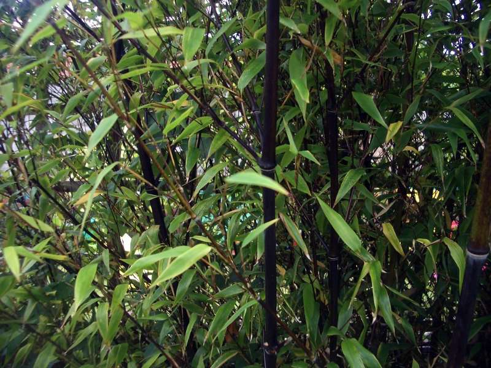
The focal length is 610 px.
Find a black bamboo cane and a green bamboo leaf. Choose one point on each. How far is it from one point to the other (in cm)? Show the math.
Black bamboo cane: at (333, 194), depth: about 86.7 cm
Green bamboo leaf: at (380, 295), depth: about 82.7 cm
Difference across the image: about 14.9 cm
Depth difference = 86.7 - 82.7 = 4.0 cm
Total distance = sqrt(difference across the image^2 + depth difference^2) = sqrt(14.9^2 + 4.0^2) = 15.4 cm
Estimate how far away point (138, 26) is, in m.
0.688
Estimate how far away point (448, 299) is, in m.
1.022
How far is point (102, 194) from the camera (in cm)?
102.9
